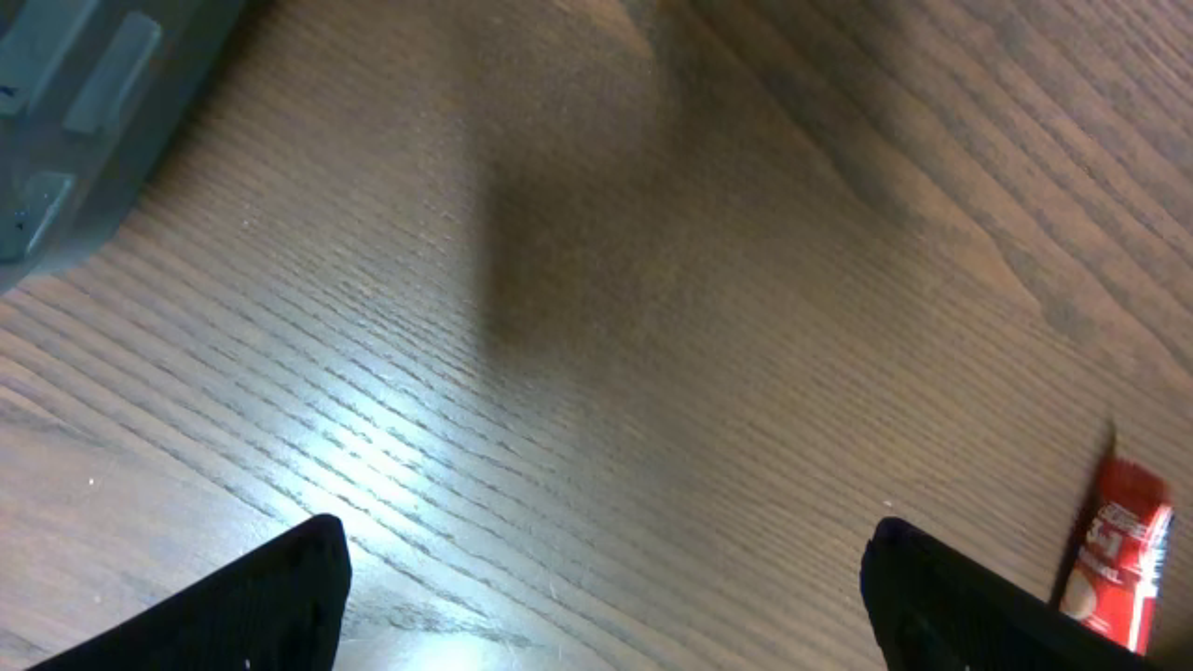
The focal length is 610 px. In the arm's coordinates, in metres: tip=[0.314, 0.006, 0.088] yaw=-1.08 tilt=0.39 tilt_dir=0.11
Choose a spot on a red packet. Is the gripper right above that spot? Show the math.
Red packet: at (1111, 589)
Going straight down, the gripper lands at: (550, 410)
Error right in the picture: about 0.204 m
Error up in the picture: about -0.068 m
Picture right, in the arm's axes = (cos(yaw), sin(yaw)) = (cos(-1.08), sin(-1.08)) = (0.471, -0.882)
Picture up, in the arm's axes = (-sin(yaw), cos(yaw)) = (0.882, 0.471)
Move = error right * picture right + error up * picture up = 0.204 * (0.471, -0.882) + (-0.068) * (0.882, 0.471) = (0.036, -0.212) m
Goal = tip + move = (0.314, 0.006) + (0.036, -0.212) = (0.350, -0.206) m
Distance to move = sqrt(0.036^2 + (-0.212)^2) = 0.215 m
Lined up (within 0.02 m)? 0.215 >= 0.02, so no
